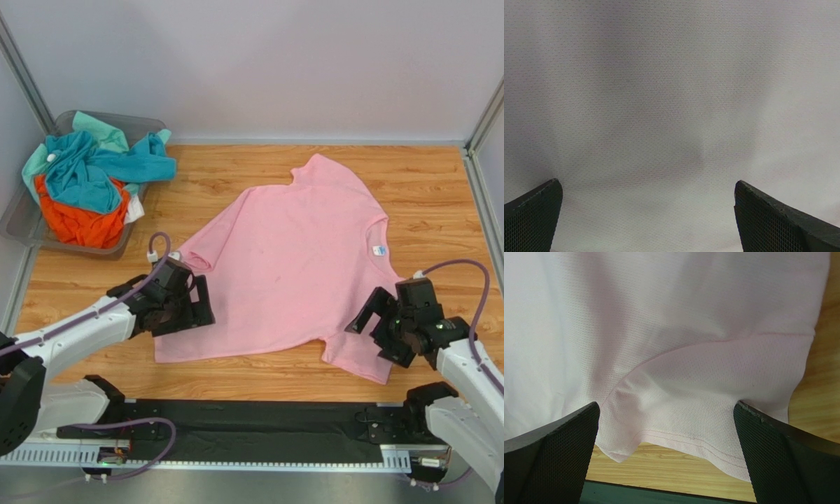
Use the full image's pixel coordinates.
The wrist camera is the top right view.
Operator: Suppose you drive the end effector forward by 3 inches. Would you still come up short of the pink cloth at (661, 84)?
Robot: No.
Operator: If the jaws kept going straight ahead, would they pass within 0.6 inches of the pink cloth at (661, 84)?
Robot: No.
